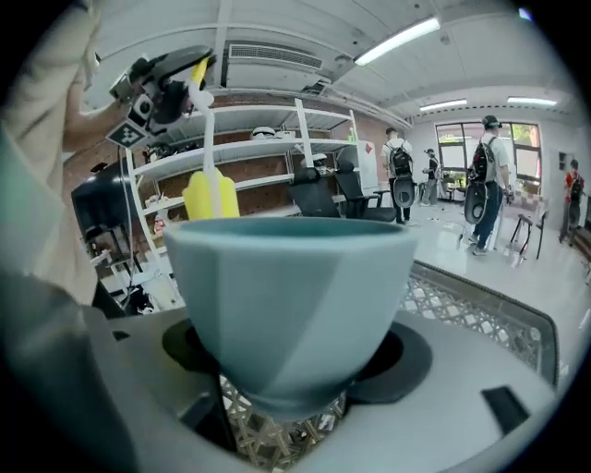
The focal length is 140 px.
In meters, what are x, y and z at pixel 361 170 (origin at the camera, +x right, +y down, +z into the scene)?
(1.090, -1.027, 2.046)

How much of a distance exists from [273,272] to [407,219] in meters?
3.174

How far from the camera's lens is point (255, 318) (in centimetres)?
6.8

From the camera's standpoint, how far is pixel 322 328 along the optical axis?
66 millimetres

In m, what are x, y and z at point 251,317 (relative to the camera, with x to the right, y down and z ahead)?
(-0.024, 0.046, 0.068)

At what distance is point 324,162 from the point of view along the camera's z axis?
1.806m

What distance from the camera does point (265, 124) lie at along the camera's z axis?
1678 mm

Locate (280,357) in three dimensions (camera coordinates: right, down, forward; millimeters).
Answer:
(-9, 74, 67)

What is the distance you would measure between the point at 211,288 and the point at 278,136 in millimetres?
1788

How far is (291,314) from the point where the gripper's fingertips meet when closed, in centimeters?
4.2

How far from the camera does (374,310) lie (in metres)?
0.069

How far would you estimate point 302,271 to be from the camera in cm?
6.5

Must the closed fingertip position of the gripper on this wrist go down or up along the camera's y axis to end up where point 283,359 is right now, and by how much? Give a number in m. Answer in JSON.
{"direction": "down", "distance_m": 0.024}

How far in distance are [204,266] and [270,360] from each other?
71mm

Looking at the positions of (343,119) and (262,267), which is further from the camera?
(343,119)

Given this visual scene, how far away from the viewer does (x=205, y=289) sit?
2.70 inches

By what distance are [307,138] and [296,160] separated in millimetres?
634

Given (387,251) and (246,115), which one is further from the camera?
(246,115)

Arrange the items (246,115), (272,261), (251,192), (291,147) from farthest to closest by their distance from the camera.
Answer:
(251,192)
(291,147)
(246,115)
(272,261)

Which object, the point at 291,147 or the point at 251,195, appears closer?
the point at 291,147

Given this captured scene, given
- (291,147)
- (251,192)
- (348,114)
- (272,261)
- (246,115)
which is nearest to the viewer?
(272,261)

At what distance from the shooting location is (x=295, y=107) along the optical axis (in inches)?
54.26

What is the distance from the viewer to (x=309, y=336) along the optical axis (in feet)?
0.215

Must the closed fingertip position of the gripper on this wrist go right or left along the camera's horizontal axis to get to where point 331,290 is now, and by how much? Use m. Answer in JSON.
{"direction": "right", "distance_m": 0.025}

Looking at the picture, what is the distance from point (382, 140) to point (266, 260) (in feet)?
15.214

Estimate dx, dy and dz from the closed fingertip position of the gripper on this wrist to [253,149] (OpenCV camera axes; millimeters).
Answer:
(-489, -1054, 1373)

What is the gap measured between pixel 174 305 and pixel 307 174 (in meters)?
2.128
